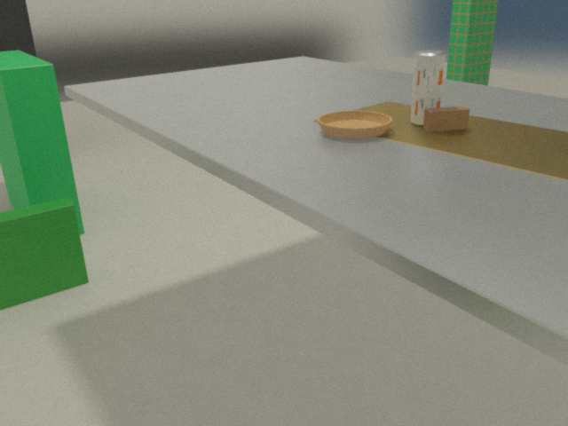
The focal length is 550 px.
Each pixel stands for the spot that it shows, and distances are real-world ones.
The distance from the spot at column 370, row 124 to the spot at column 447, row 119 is 14.0 cm.
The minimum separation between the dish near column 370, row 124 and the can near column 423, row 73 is 4.8 cm.
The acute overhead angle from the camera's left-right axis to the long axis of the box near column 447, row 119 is 10°.
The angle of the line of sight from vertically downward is 67°.
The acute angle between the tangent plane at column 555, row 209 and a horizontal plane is 0°.
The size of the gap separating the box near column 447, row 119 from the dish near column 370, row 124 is 6.0 cm.
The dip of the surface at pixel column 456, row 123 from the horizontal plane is 90°.
